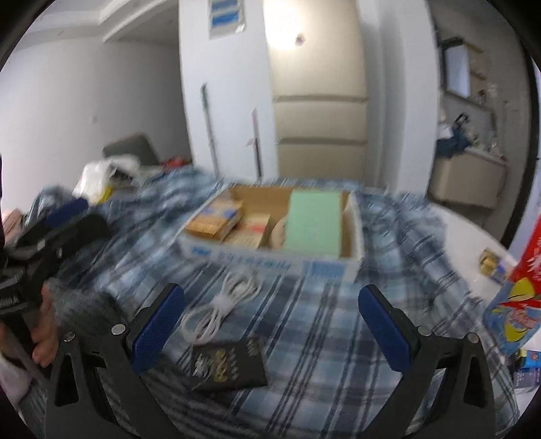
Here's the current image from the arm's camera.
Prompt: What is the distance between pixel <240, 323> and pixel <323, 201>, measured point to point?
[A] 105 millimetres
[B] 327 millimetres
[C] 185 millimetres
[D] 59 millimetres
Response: C

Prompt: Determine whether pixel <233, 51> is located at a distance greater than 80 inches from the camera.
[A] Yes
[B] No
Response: B

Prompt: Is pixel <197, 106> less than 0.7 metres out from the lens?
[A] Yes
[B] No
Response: B

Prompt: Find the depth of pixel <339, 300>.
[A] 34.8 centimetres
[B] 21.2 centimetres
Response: B

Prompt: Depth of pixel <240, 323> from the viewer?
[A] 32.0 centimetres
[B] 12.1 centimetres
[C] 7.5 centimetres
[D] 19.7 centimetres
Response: D

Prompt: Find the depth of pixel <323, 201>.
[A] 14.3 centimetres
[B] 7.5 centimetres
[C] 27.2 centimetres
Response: C

